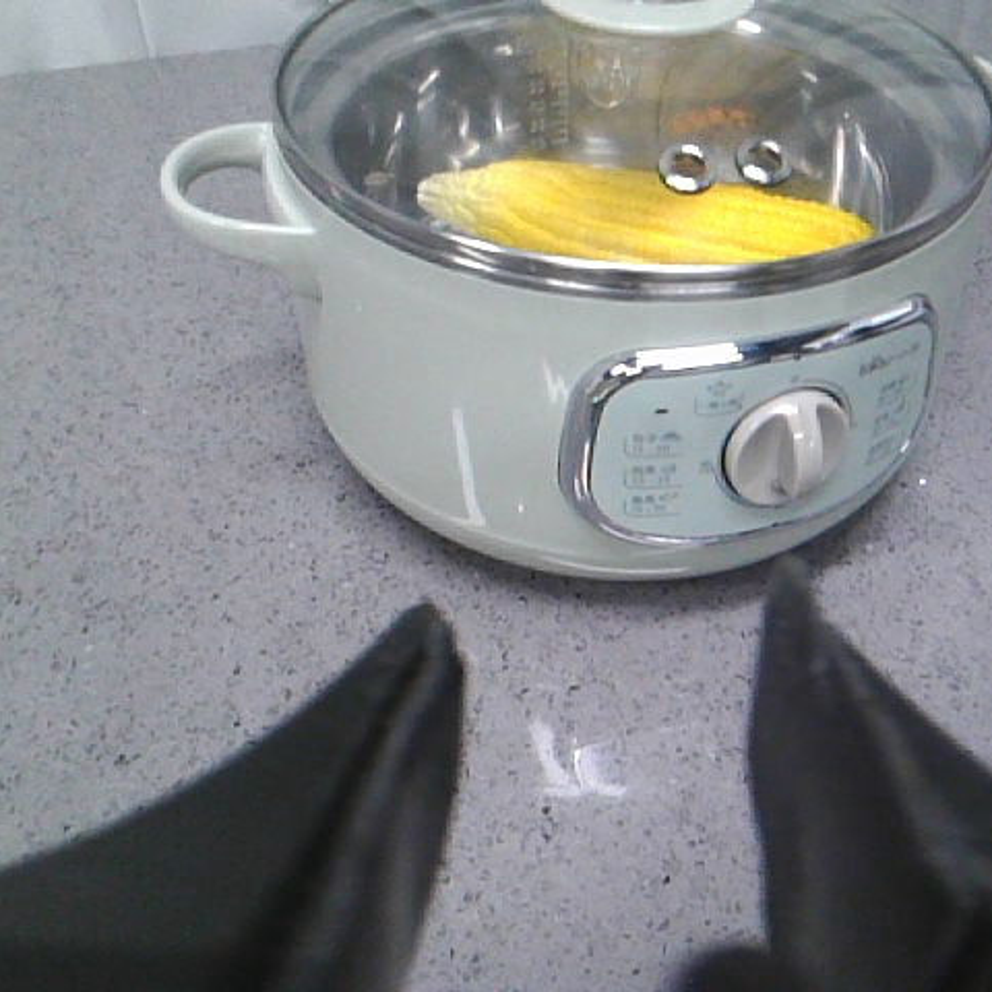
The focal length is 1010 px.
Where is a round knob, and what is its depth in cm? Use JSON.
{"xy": [784, 449], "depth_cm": 28.4}
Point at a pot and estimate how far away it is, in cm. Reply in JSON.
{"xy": [581, 412], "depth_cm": 27.8}
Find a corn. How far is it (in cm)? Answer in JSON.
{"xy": [550, 207], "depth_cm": 37.5}
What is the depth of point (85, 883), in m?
0.066
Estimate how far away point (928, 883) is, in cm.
7.5
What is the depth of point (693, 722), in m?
0.320
